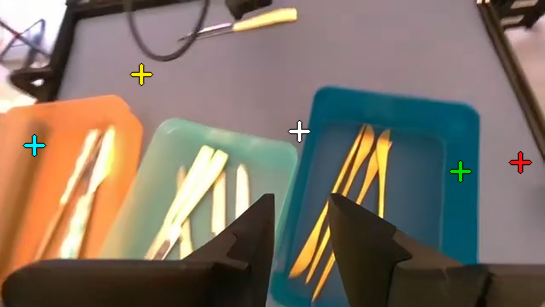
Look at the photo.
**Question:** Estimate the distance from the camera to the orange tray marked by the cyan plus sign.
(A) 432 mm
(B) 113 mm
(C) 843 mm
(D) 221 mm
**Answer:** (A) 432 mm

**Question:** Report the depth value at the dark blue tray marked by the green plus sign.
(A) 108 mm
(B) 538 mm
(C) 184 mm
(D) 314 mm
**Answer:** (D) 314 mm

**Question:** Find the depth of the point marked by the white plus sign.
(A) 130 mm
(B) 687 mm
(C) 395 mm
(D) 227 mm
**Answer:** (C) 395 mm

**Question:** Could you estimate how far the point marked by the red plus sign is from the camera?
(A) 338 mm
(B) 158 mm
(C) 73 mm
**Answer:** (A) 338 mm

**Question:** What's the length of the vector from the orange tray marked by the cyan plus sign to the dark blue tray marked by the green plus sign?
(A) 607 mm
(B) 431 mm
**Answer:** (A) 607 mm

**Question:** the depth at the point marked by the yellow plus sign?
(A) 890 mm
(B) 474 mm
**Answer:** (B) 474 mm

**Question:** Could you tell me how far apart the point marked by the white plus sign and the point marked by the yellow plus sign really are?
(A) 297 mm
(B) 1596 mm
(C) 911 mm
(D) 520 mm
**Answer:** (A) 297 mm

